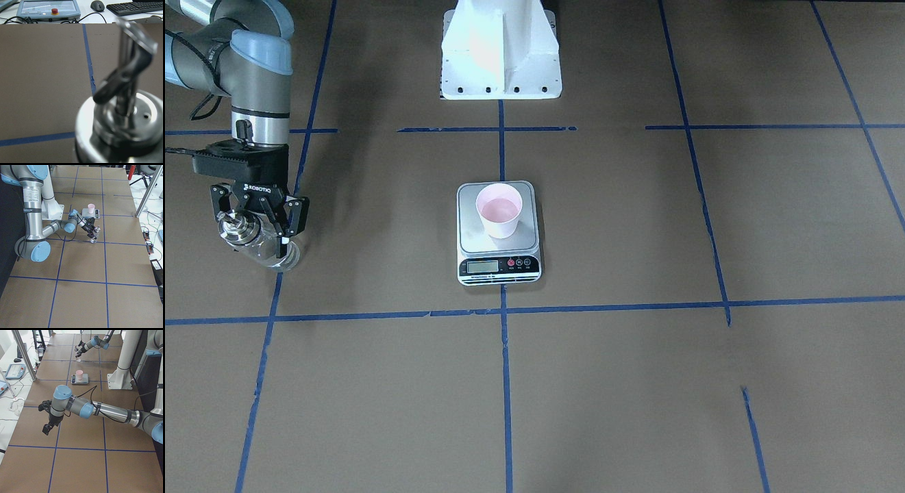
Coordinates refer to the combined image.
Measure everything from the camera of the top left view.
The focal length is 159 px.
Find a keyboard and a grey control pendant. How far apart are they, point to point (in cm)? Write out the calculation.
Keyboard: at (143, 7), depth ≈ 94.3 cm
Grey control pendant: at (47, 7), depth ≈ 81.3 cm
Offset across the image ≈ 52.9 cm
Depth offset = 94.3 - 81.3 = 13.0 cm
Distance = √(offset across the image² + depth offset²) = √(52.9² + 13.0²) = 54.5 cm
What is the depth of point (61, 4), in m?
0.860
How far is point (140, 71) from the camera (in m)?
0.123
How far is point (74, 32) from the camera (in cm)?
49.7
